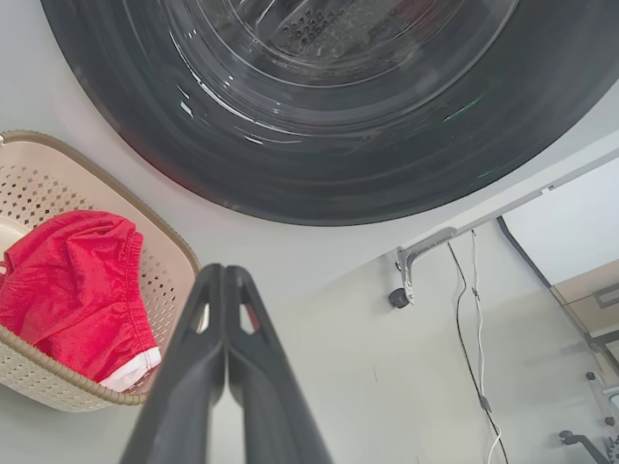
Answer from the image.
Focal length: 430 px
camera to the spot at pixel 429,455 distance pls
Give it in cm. That's 101.0 centimetres.
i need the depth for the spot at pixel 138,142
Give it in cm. I'd say 38.7 centimetres.
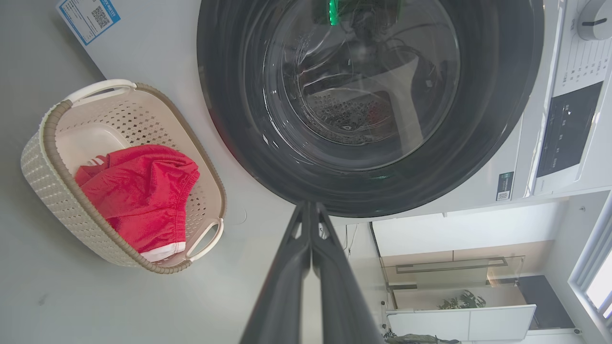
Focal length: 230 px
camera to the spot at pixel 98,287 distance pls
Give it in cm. That's 35.4 centimetres.
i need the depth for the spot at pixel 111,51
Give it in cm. I'd say 35.6 centimetres.
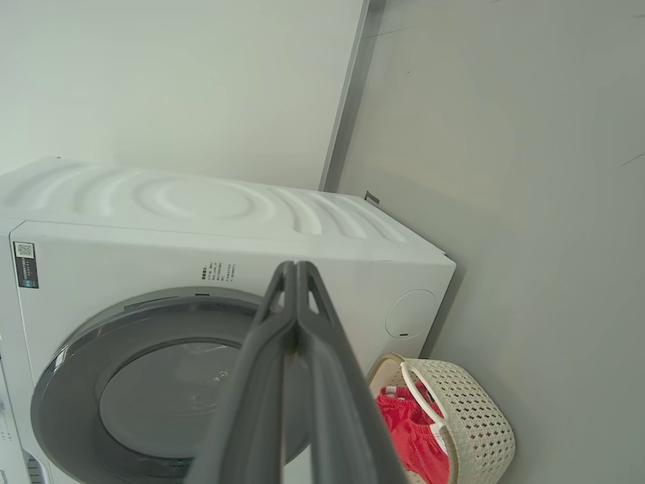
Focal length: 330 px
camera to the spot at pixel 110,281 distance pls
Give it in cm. That's 39.6 centimetres.
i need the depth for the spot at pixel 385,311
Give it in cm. I'd say 53.0 centimetres.
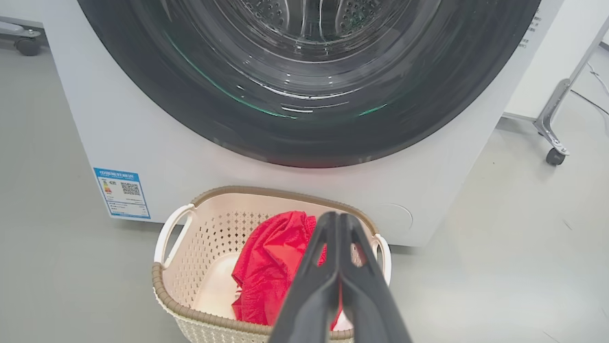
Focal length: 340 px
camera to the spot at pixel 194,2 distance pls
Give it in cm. That's 38.9 centimetres.
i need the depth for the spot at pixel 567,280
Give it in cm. I'd say 63.4 centimetres.
